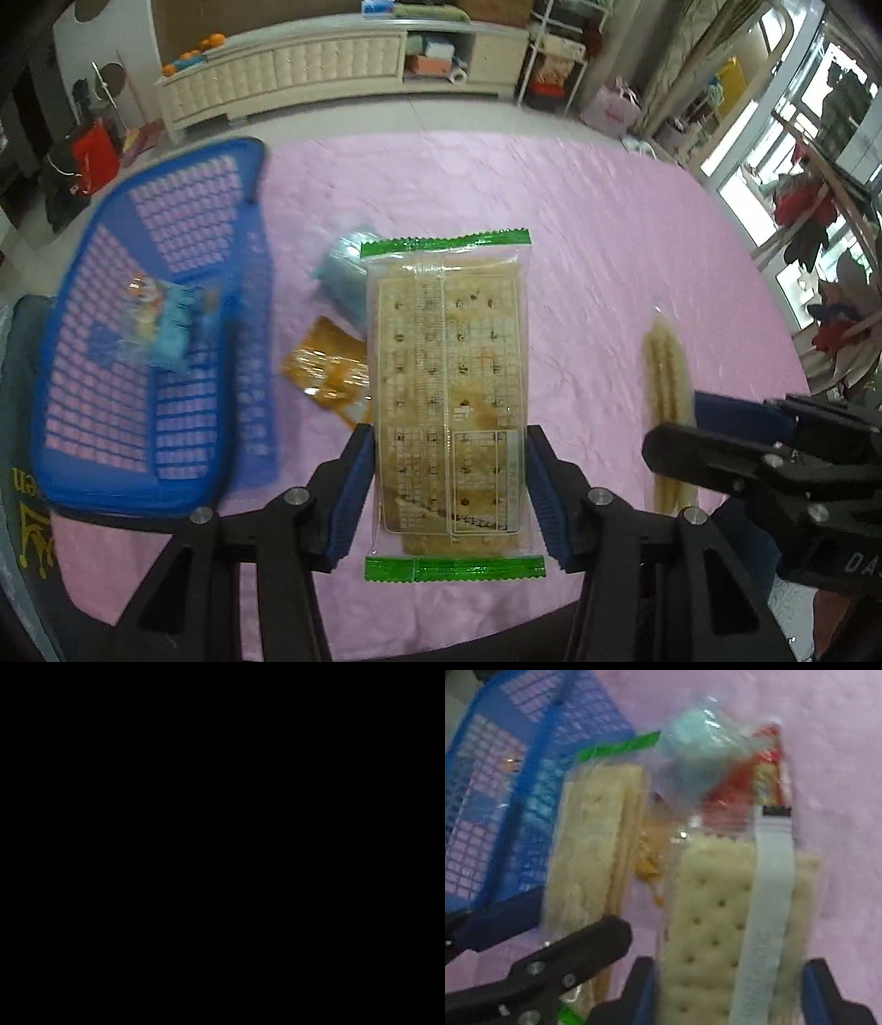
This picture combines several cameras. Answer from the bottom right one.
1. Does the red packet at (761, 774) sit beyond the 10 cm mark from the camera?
yes
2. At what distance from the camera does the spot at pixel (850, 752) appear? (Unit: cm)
~27.1 cm
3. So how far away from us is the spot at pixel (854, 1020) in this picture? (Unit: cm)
~8.0 cm
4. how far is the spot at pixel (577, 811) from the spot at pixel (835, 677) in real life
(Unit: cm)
~24.1 cm
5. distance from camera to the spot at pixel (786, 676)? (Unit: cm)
~32.0 cm
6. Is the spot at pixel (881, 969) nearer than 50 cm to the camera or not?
yes
